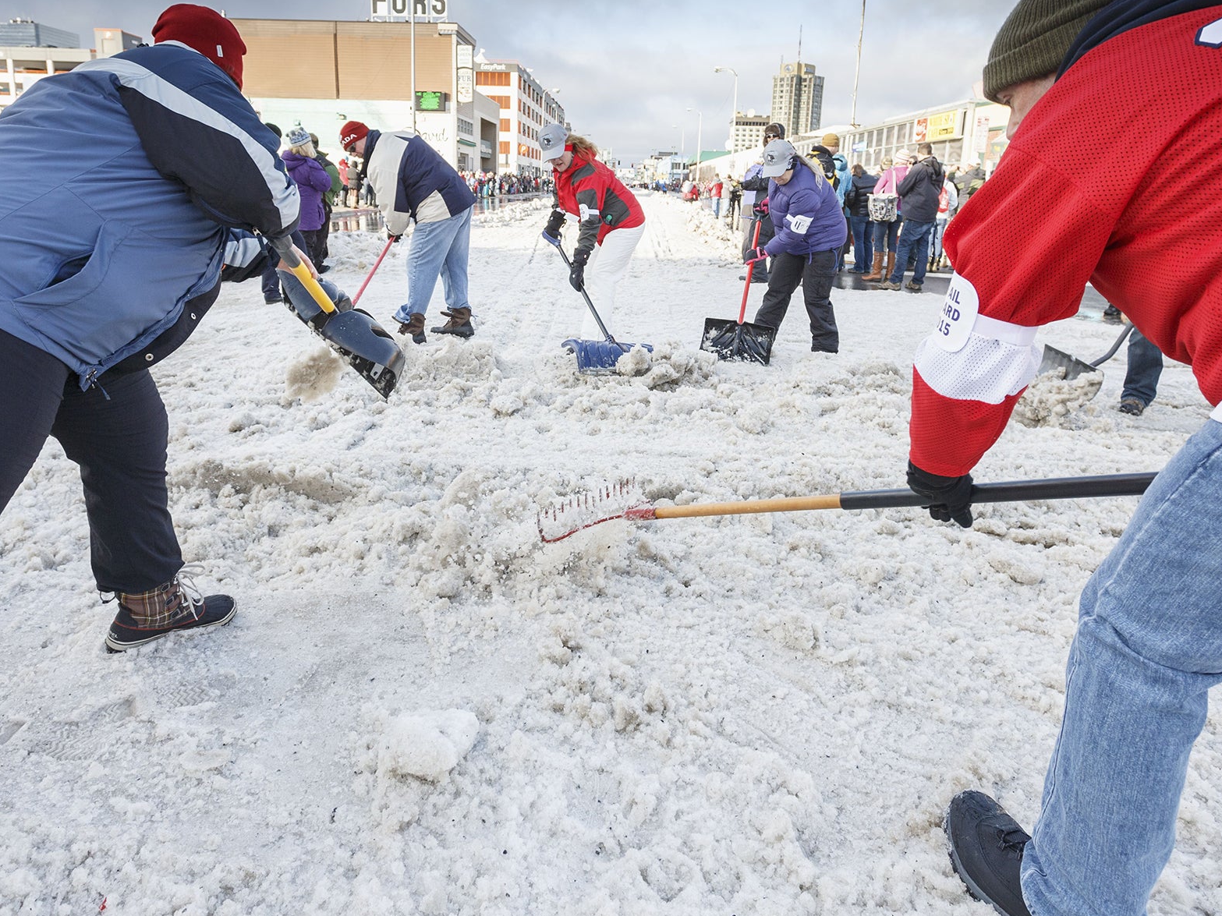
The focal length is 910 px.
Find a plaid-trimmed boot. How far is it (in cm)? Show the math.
Location: (164, 614)
Opposite edges: (108, 627), (232, 598)
Apparent span = √((232 − 108)² + (627 − 598)²) = 127 px
Physical span ≈ 25.3 cm
Depth = focal length × physical span / apparent span = 910 × 25.3 / 127 = 181.3 cm
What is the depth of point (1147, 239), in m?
1.09
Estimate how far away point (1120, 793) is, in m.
1.11
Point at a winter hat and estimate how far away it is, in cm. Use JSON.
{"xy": [1049, 23], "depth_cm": 131.4}
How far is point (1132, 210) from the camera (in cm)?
108.9
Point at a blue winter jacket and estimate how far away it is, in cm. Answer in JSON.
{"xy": [93, 209], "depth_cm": 137.7}
